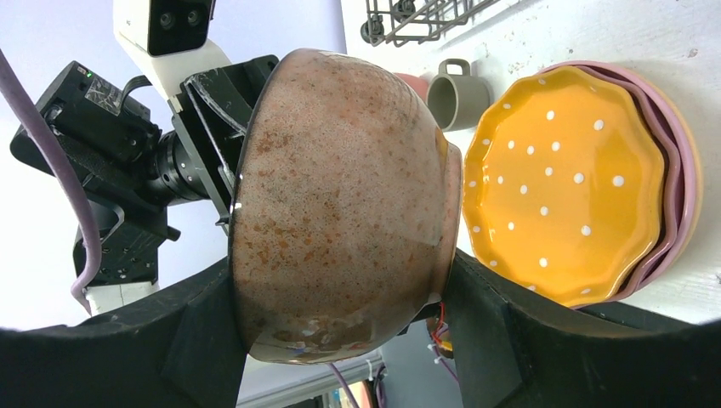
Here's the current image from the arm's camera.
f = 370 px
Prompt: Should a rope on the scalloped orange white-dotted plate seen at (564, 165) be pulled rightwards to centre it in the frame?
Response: No.

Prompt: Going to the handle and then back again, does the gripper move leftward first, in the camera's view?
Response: No.

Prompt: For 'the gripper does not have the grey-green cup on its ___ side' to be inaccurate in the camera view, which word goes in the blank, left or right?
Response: Right.

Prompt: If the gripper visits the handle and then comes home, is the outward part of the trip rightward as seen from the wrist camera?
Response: Yes.

